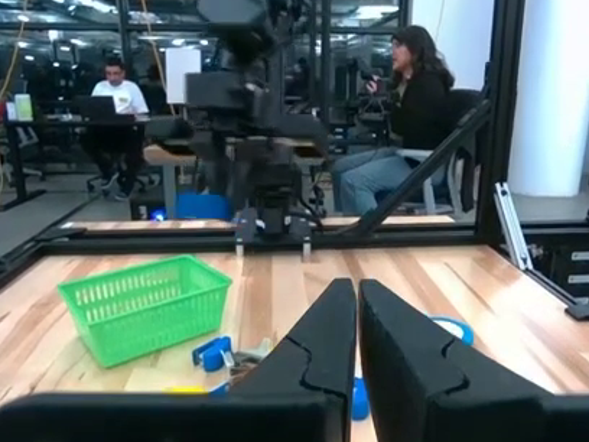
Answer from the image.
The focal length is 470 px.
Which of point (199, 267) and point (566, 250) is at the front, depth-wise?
point (199, 267)
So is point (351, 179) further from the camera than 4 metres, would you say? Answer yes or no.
No
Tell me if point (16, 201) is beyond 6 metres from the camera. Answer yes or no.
No
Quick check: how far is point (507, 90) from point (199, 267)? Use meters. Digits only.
0.536
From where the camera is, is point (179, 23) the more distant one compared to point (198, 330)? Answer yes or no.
Yes
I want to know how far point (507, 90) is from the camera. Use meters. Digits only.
0.710
